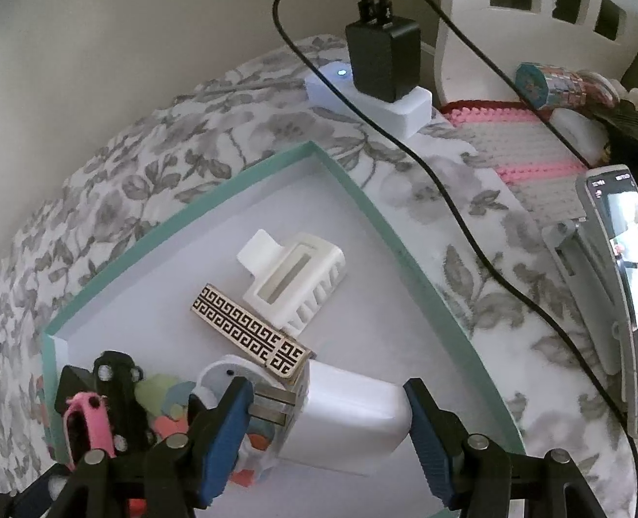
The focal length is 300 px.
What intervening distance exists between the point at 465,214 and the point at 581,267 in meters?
0.094

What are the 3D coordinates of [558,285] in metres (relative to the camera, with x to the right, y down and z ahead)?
(0.151, 0.010, 0.145)

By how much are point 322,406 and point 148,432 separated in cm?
13.2

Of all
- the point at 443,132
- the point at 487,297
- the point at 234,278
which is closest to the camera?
the point at 487,297

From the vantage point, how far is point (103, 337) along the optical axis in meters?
0.193

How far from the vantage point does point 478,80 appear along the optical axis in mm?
232

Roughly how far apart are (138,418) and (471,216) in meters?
0.248

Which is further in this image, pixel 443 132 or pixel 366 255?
pixel 443 132

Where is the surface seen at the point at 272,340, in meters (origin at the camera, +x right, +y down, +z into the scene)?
(-0.024, 0.041, 0.148)

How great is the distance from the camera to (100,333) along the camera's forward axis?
196 mm

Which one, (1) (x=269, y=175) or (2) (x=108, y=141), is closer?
(1) (x=269, y=175)

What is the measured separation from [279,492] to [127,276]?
190 mm

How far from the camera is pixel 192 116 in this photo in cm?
31.5

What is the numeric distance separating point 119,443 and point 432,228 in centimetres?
23.0

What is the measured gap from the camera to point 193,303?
18.8cm

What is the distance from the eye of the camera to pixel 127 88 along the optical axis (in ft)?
1.151

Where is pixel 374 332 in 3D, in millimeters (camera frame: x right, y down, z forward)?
(30, 39, 155)

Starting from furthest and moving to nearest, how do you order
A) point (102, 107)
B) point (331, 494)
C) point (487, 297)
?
point (102, 107), point (487, 297), point (331, 494)

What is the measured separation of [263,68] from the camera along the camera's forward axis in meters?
0.339

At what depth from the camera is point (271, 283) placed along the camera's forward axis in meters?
0.152

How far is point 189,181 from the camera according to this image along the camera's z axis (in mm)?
252

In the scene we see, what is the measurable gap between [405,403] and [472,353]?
4.6cm

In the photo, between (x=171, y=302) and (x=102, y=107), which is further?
(x=102, y=107)
